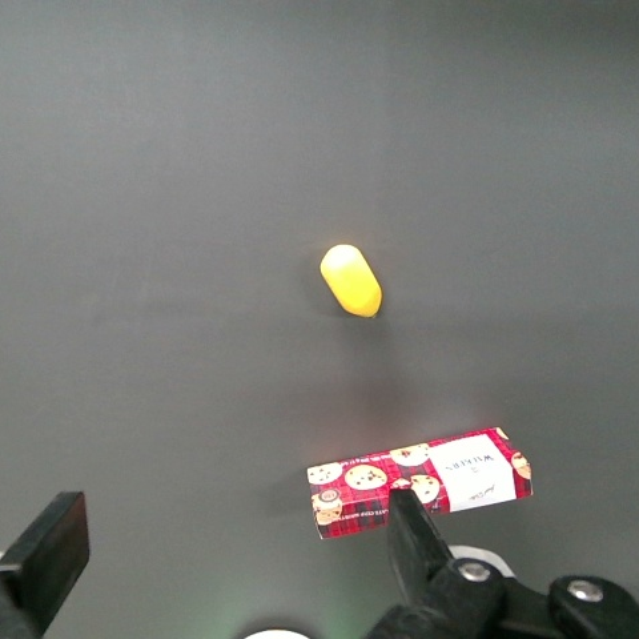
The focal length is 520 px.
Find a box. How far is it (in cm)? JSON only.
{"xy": [467, 471], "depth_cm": 55.3}
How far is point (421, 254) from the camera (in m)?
0.577
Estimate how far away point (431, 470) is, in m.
0.588
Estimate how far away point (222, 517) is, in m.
0.649
